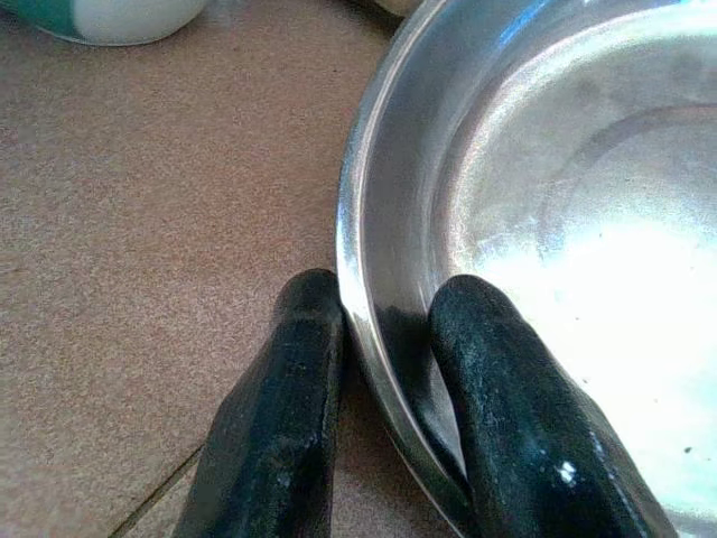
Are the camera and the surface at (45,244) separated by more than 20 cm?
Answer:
nope
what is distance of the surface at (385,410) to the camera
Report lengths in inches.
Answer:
3.3 in
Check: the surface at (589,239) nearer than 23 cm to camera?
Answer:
yep
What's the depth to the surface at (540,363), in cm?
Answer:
6.5 cm
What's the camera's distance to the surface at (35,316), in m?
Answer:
0.094 m
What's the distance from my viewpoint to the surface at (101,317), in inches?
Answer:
3.8 in
